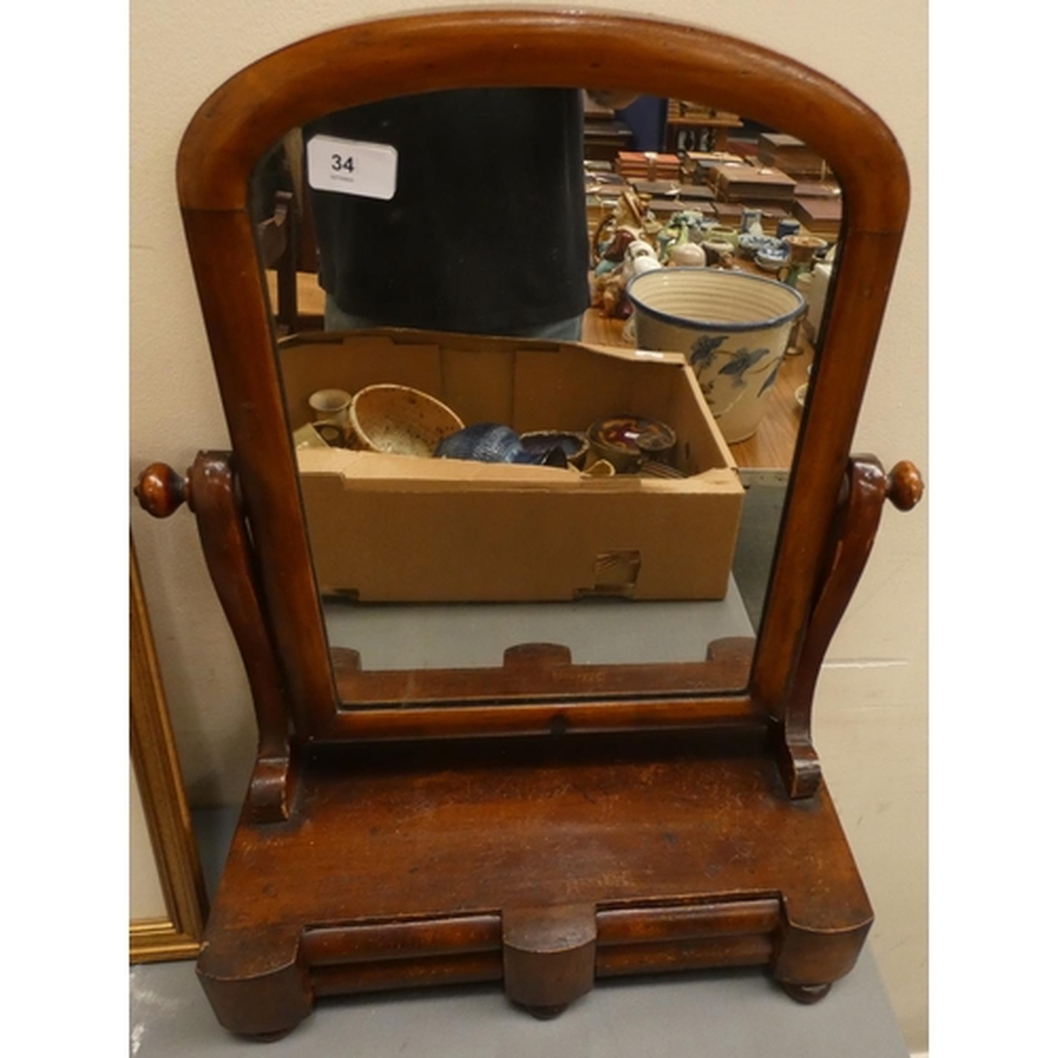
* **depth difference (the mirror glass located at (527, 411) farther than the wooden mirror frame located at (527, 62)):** 181 mm
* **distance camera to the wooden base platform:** 983 mm
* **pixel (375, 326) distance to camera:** 958 mm
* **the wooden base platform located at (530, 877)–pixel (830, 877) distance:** 222 mm
